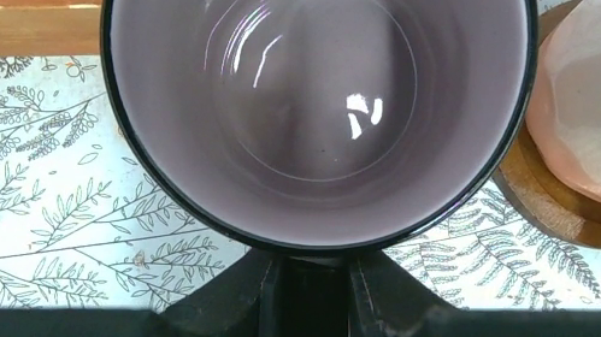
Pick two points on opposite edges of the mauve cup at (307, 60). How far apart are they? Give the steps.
Real size ≈ 8.7 cm
Endpoints: (104, 60), (535, 60)
Size in pixels = 535 − 104 = 431 px
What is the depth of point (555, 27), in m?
0.18
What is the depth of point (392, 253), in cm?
19.8
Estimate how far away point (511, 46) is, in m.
0.10
